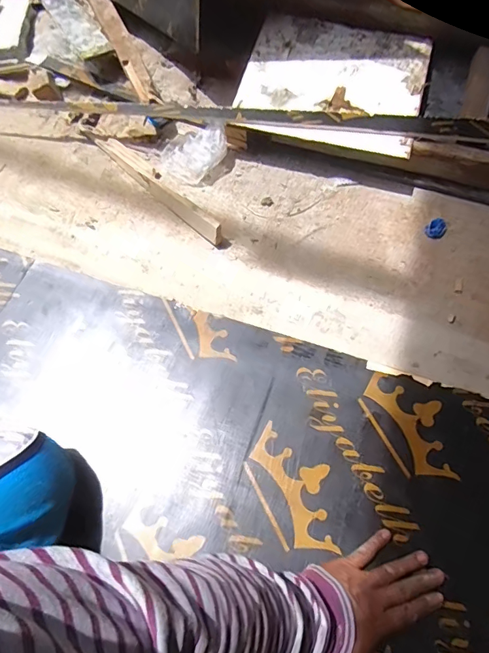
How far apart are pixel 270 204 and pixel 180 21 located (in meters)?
0.409

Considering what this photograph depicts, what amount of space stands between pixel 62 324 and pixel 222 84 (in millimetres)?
694

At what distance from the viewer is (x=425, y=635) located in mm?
478

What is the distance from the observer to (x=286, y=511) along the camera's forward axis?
53.3cm

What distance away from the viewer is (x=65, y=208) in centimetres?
82.5

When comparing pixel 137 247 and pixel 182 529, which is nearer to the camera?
pixel 182 529

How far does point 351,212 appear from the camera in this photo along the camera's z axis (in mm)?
819

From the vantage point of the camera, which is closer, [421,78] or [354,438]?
[354,438]

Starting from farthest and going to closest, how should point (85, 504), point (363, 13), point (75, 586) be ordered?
point (363, 13) → point (85, 504) → point (75, 586)

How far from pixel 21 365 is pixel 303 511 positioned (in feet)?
1.465

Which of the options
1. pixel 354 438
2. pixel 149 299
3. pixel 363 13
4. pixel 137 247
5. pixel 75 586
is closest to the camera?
pixel 75 586

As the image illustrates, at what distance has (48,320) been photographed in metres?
0.656

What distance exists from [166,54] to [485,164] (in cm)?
73.1

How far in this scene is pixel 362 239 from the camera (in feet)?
2.597

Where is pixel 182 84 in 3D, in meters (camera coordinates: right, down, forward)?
(-0.135, -0.530, 0.943)

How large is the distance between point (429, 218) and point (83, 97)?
0.797 meters

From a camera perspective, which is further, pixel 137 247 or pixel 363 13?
pixel 363 13

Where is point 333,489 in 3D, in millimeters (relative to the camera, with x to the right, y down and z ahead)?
(113, 206, 543)

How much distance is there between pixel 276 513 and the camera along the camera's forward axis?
0.532 metres

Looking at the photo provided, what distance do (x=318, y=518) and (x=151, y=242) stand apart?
54.1 cm

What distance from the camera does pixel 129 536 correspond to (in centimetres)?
52.6

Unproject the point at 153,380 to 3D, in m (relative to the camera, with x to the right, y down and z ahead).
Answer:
(-0.130, 0.077, 0.615)

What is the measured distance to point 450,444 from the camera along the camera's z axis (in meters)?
0.565
